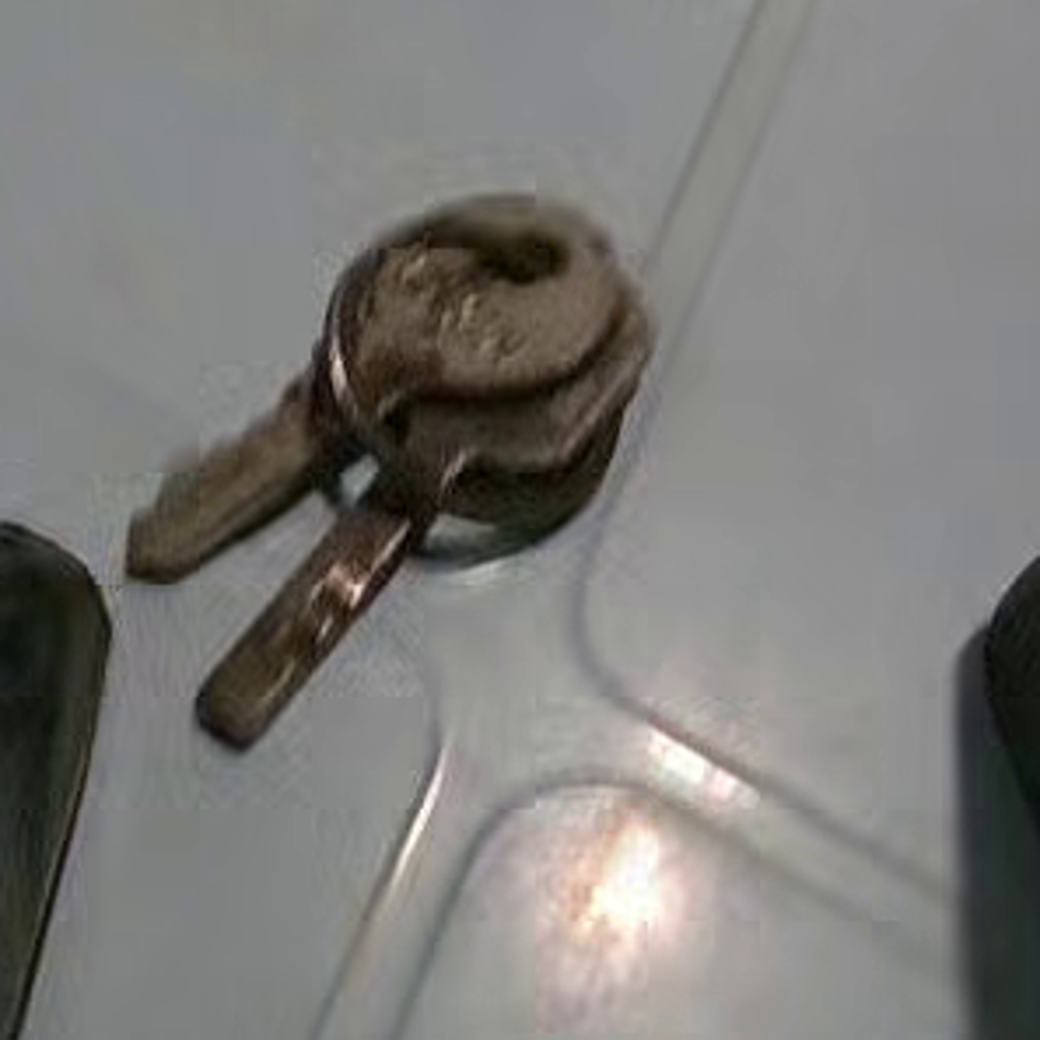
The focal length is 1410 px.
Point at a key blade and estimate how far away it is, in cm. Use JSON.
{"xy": [372, 537], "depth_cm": 10.8}
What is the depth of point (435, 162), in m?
0.129
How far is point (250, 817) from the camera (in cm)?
10.0
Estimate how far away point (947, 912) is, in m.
0.097
